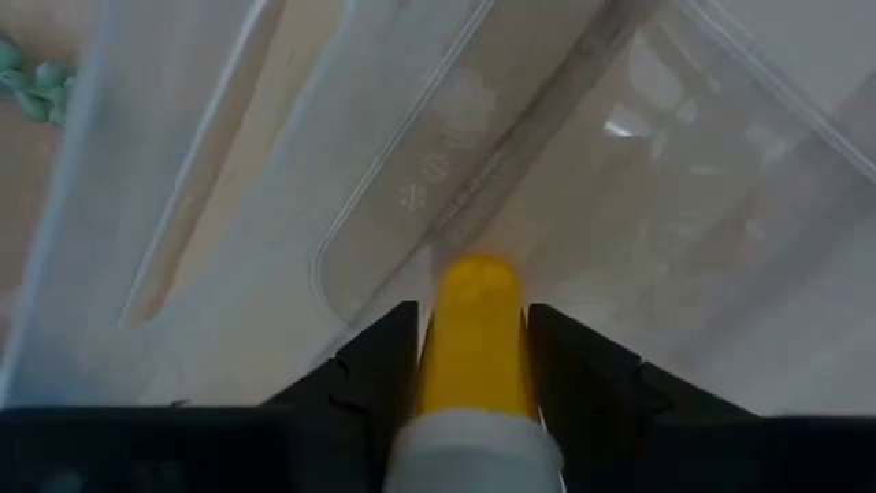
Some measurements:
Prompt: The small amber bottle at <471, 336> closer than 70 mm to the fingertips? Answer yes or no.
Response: Yes.

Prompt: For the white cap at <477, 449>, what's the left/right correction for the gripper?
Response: Compared with the fingertips, the white cap at <477, 449> sits off to the side by 6 mm left.

